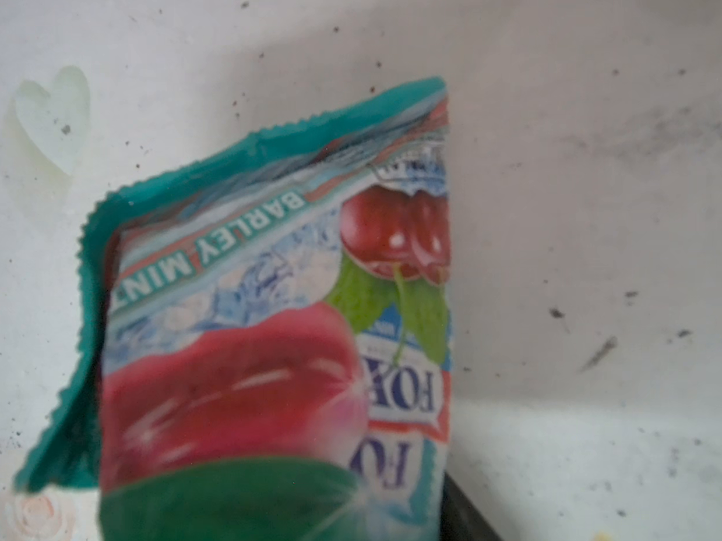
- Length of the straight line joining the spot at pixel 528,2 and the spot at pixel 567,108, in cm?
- 2.6 cm
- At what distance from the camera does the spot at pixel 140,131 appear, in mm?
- 119 mm
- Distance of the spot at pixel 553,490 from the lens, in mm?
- 119 mm
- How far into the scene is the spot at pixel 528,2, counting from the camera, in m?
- 0.101 m
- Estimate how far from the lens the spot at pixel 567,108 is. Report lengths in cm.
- 10.4 cm
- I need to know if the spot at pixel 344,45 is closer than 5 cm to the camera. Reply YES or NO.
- NO
